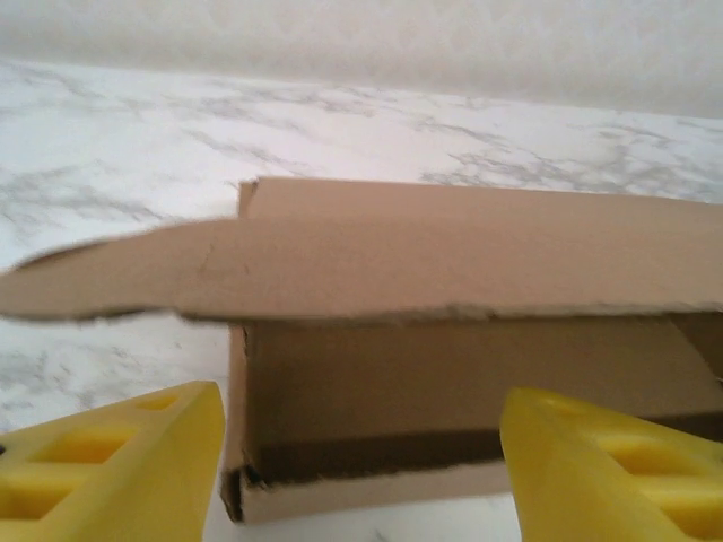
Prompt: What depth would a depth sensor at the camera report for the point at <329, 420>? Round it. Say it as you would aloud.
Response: twenty centimetres

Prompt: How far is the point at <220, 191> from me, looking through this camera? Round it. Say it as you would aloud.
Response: thirty-two centimetres

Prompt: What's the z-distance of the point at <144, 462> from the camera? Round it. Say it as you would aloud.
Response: six centimetres

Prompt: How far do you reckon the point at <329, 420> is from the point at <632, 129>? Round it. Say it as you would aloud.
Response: fifty-one centimetres

